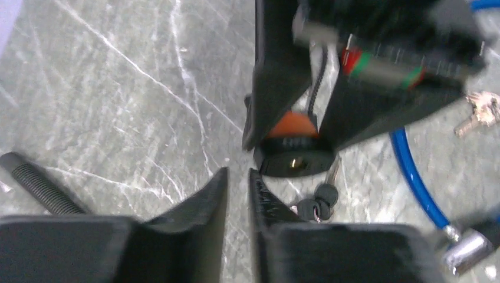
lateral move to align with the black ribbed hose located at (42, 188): 9.7 in to the left.
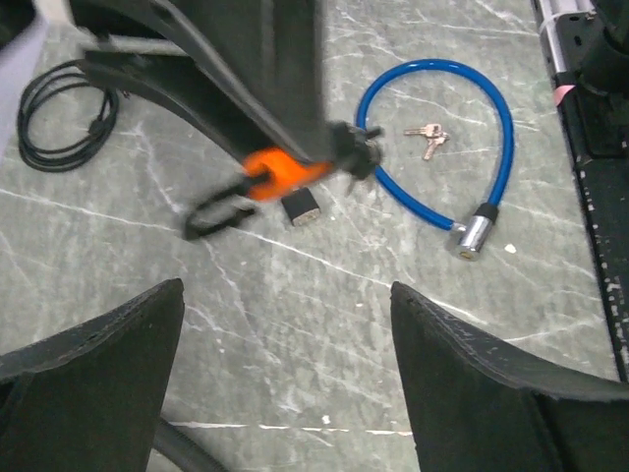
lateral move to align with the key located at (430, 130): 5.8 in to the right.
